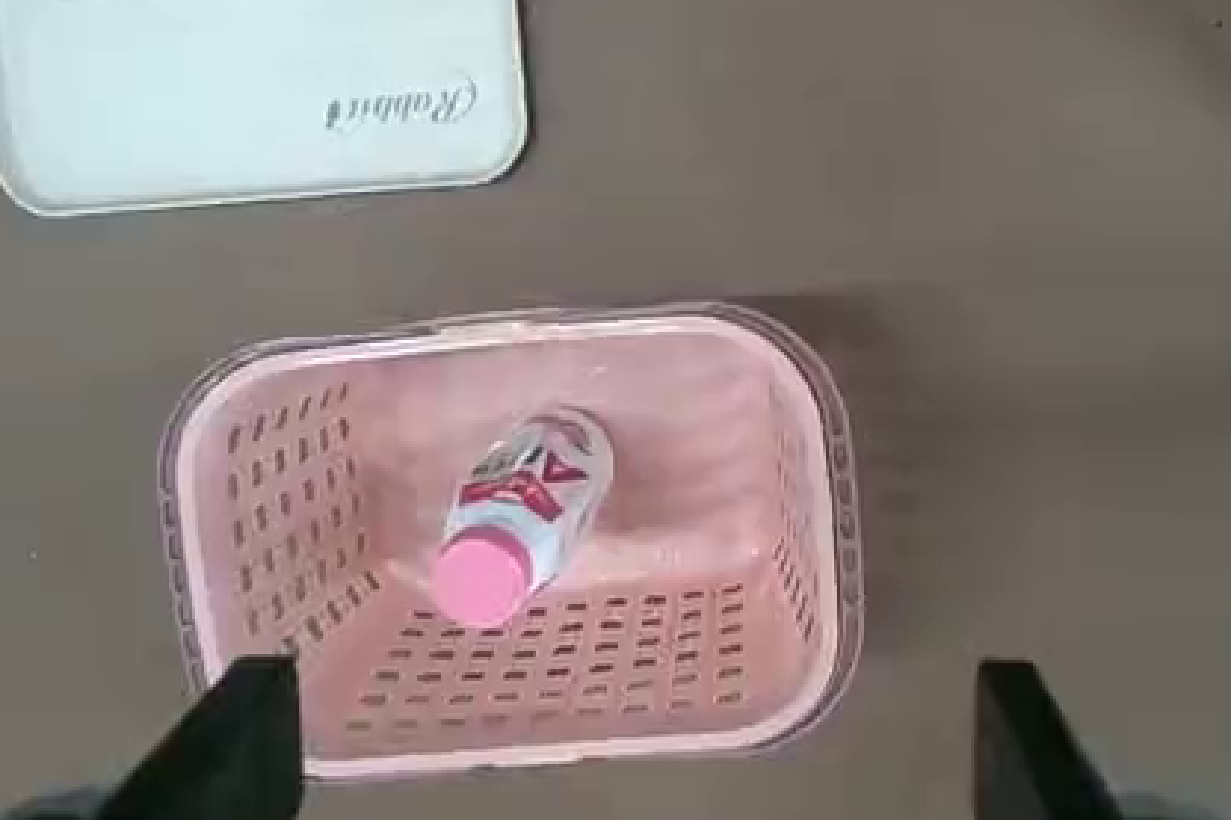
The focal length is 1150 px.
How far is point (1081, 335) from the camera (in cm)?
64.6
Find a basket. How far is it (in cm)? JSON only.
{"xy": [557, 676], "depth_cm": 57.3}
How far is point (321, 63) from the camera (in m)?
0.64
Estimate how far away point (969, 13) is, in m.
0.63
